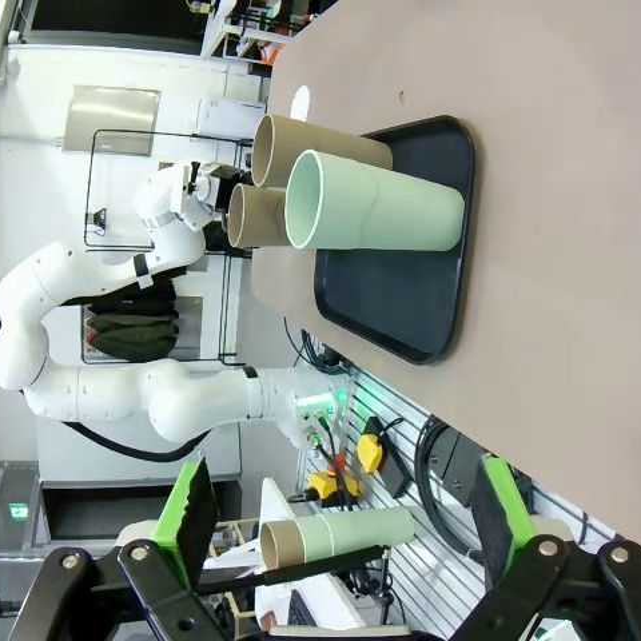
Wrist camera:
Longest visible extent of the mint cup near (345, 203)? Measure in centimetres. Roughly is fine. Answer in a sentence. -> It's about 17 cm long.
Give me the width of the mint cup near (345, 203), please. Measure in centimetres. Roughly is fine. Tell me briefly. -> Maybe 7 cm.
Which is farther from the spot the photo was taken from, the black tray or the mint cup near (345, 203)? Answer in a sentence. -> The black tray is further away.
